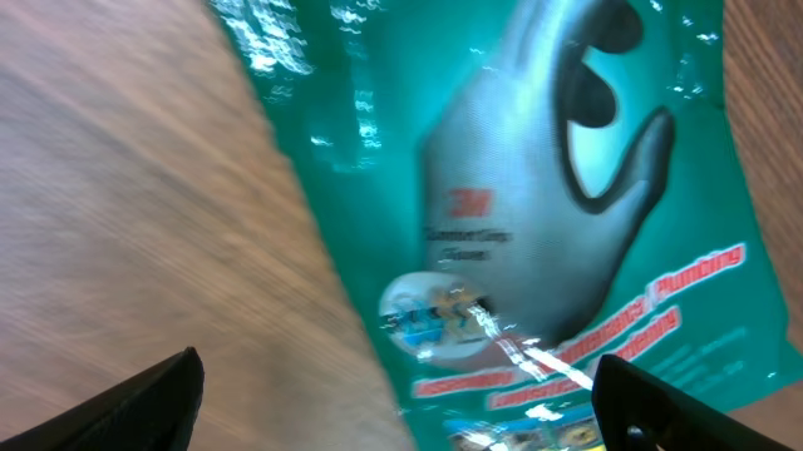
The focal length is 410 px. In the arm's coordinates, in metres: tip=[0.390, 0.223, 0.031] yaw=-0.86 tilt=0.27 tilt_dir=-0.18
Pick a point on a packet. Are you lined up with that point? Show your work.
Packet: at (503, 129)
Where the gripper would land: (371, 296)
Gap right in the picture ≈ 0.043 m
Gap up in the picture ≈ 0.054 m
Picture right, in the arm's axes = (cos(yaw), sin(yaw)) = (cos(-0.86), sin(-0.86)) = (0.652, -0.758)
Picture up, in the arm's axes = (-sin(yaw), cos(yaw)) = (0.758, 0.652)
Move = gap right × picture right + gap up × picture up = 0.043 × (0.652, -0.758) + 0.054 × (0.758, 0.652) = (0.069, 0.003) m
Goal = tip + move = (0.390, 0.223) + (0.069, 0.003) = (0.459, 0.226) m
Length of the move = √(0.069² + 0.003²) = 0.069 m
Lined up (within 0.02 m)? 0.069 ≥ 0.02, so no
